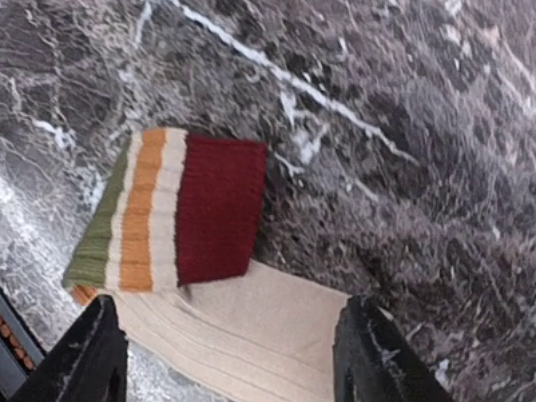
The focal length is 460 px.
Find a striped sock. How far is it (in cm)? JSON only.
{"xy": [175, 219], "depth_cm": 21.5}
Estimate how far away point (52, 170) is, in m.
0.26
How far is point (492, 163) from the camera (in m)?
0.26
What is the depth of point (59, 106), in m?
0.27
